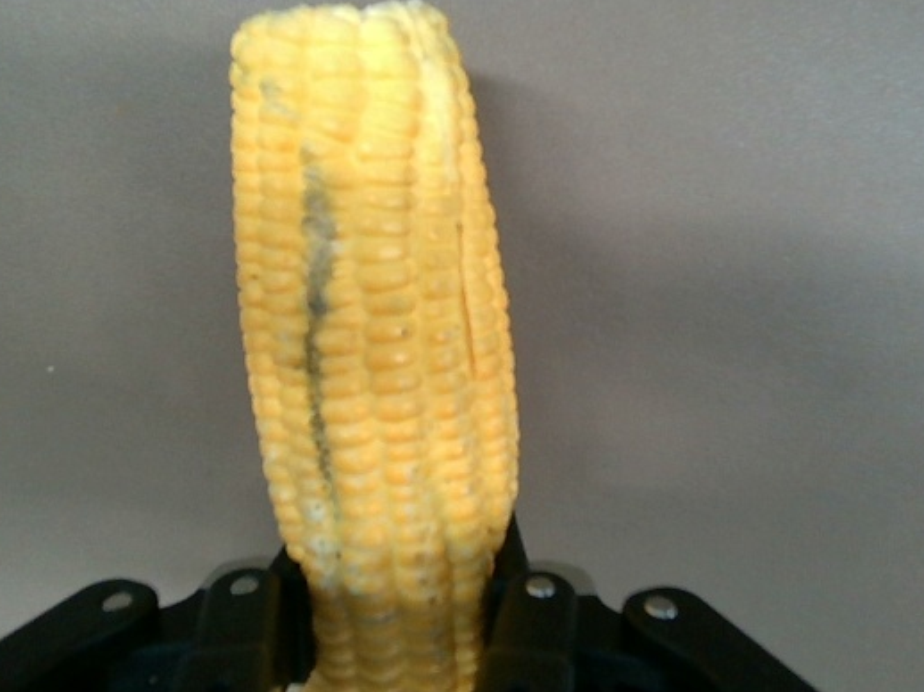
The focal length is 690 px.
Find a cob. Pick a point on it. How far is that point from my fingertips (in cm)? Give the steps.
Where the fingertips would meet: pixel (417, 534), depth ≈ 16.4 cm
Cob: pixel (370, 266), depth ≈ 11.4 cm
Ahead = object depth - fingertip depth = 11.4 - 16.4 = -5.0 cm
Right of the fingertips ≈ -0.5 cm
Down from the fingertips ≈ -6.2 cm
Straight-line distance = sqrt(ahead^2 + right^2 + down^2) = sqrt((-5.0)^2 + (-0.5)^2 + (-6.2)^2) = 8.0 cm
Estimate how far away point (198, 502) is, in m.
0.187
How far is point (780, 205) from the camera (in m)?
0.166
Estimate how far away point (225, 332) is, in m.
0.173
